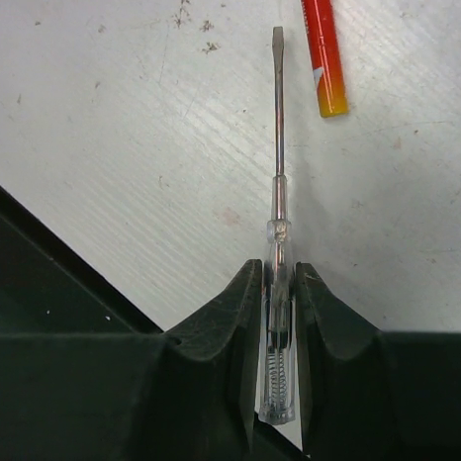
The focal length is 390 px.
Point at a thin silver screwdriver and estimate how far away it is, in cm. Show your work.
Pixel: (278, 332)
Edge pixels: (276, 27), (276, 424)
Size in pixels = 424 - 27 = 397 px
Physical size ≈ 13.5 cm
Distance from the camera = focal length * physical size / size in pixels = 390 * 13.5 / 397 = 13.3 cm
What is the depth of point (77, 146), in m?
0.169
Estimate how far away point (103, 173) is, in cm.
17.0
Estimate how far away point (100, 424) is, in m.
0.029
